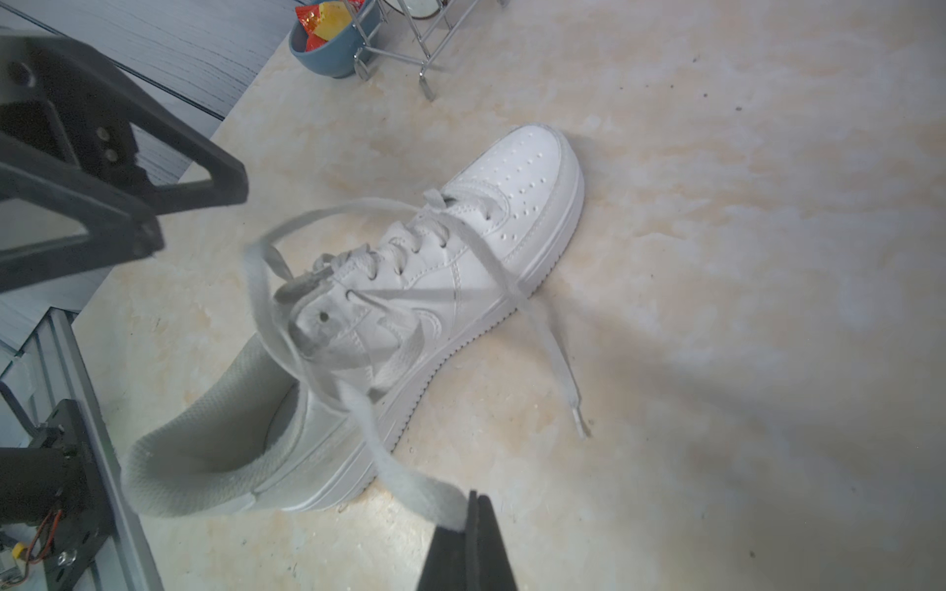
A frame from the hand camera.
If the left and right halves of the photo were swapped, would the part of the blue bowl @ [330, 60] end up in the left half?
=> No
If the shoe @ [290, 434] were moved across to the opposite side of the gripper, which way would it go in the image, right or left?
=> Right
